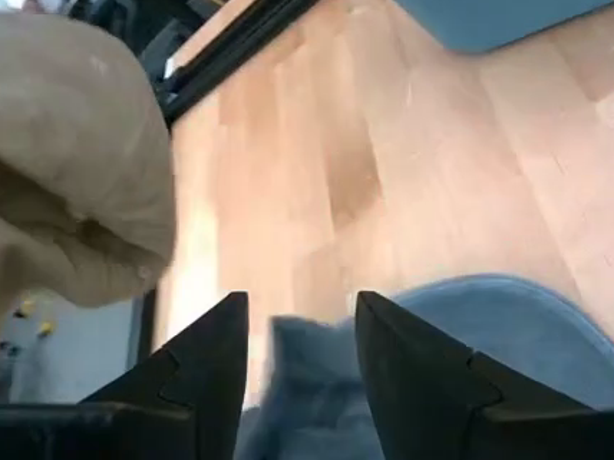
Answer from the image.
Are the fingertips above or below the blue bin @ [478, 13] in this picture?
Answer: Below
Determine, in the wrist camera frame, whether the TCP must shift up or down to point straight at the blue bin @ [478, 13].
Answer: Up
